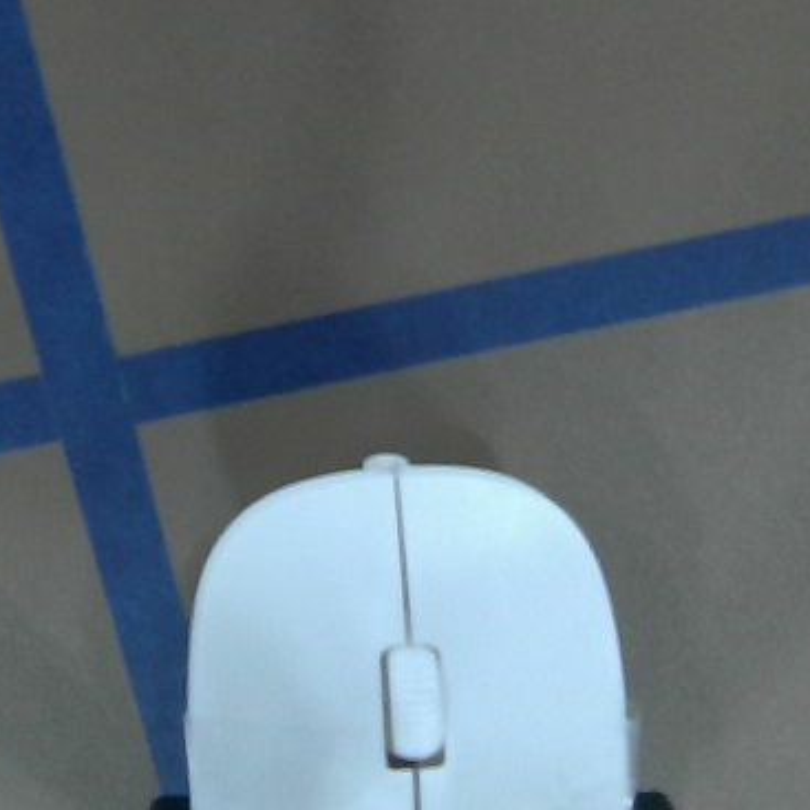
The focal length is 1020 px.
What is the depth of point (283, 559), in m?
0.121
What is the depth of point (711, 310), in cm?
14.4
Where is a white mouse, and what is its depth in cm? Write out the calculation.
Pixel: (396, 632)
Endpoints: (193, 632), (614, 632)
Apparent size = 614 - 193 = 421 px
Real size ≈ 5.0 cm
Depth = focal length * real size / apparent size = 1020 * 5.0 / 421 = 12.1 cm
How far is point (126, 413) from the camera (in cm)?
14.0
